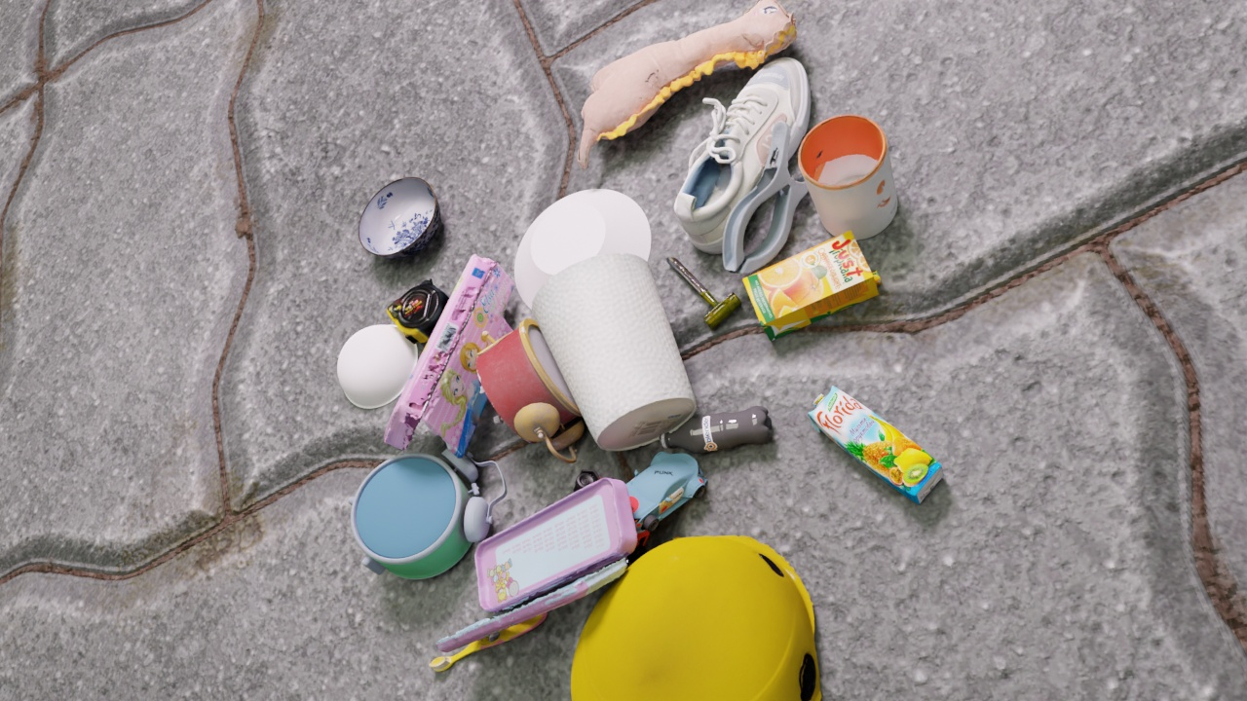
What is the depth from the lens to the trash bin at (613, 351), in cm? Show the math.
Edges: (575, 263), (660, 436)
True size parallel to the image plane: about 19.4 cm
Size in the image = sqrt((660 - 575)^2 + (436 - 263)^2) = 193 px
Focal length: about 890 px
Distance = focal length * true size / size in the image = 890 * 19.4 / 193 = 89.5 cm
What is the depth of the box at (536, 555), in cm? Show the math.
Edges: (436, 644), (636, 536)
True size parallel to the image plane: about 21.1 cm
Size in the image = sqrt((636 - 436)^2 + (644 - 536)^2) = 227 px
Distance = focal length * true size / size in the image = 890 * 21.1 / 227 = 82.7 cm
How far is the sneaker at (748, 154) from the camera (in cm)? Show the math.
Edges: (797, 60), (679, 221)
True size parallel to the image plane: about 21.4 cm
Size in the image = sqrt((797 - 679)^2 + (221 - 60)^2) = 200 px
Distance = focal length * true size / size in the image = 890 * 21.4 / 200 = 95.2 cm
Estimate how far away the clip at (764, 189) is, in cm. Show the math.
Edges: (791, 133), (724, 267)
True size parallel to the image plane: about 15.7 cm
Size in the image = sqrt((791 - 724)^2 + (267 - 133)^2) = 150 px
Distance = focal length * true size / size in the image = 890 * 15.7 / 150 = 93.2 cm
